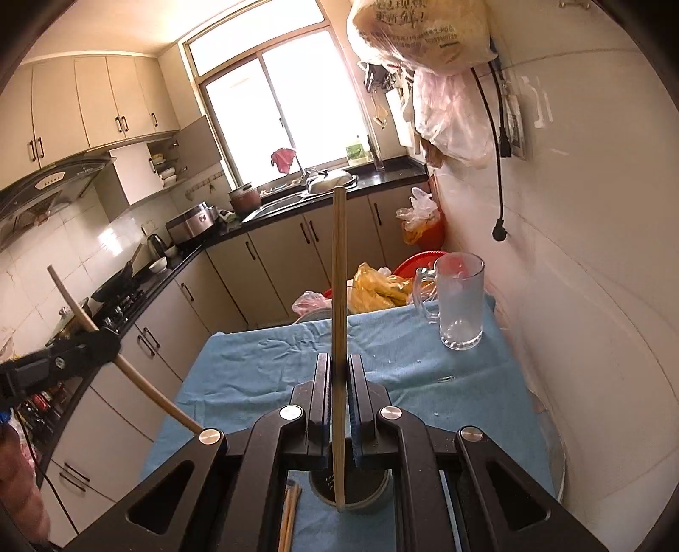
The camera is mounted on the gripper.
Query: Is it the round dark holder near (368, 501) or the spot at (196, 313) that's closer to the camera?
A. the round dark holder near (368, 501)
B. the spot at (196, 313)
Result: A.
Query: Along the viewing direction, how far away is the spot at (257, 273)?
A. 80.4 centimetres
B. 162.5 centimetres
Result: B.
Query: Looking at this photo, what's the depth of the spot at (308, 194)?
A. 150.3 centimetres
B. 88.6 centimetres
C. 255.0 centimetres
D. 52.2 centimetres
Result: A.
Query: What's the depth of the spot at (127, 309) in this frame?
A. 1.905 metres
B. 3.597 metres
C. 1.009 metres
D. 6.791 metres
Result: C.
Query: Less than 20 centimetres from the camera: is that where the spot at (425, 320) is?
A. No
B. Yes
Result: A.
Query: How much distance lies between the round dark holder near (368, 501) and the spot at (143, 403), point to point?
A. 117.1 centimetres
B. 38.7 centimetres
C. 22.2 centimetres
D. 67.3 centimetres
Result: A.
